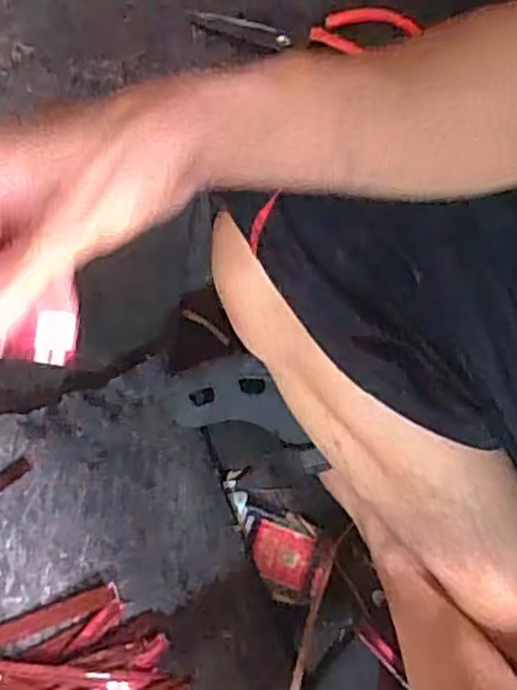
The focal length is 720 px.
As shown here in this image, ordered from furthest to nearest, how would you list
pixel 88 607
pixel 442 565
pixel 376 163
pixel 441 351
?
1. pixel 88 607
2. pixel 442 565
3. pixel 441 351
4. pixel 376 163

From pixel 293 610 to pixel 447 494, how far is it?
0.170 m

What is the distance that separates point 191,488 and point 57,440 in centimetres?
10.8

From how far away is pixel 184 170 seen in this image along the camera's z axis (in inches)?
12.50

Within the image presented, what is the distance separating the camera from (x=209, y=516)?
21.55 inches

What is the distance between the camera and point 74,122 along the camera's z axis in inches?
11.68

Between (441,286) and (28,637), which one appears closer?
(441,286)

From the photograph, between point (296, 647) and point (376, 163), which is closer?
point (376, 163)

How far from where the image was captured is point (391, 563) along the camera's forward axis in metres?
0.506

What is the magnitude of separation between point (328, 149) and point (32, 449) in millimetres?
333

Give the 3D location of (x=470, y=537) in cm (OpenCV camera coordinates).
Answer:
(13.0, 11.8, 44.5)

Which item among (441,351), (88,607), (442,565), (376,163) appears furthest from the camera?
(88,607)

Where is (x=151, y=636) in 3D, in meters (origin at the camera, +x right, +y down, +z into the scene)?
(-0.074, 0.201, 0.506)

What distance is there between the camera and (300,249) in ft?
1.301

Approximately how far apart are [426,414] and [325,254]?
110 millimetres

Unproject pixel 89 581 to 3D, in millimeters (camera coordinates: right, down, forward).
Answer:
(-121, 169, 522)

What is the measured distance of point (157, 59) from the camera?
25.82 inches

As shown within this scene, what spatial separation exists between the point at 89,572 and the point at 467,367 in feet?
1.004

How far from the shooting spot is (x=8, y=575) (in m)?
0.523

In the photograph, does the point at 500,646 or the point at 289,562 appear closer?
the point at 500,646

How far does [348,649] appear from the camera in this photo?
0.544 metres

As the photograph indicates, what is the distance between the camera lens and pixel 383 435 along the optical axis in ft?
1.414

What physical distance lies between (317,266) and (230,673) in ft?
0.973
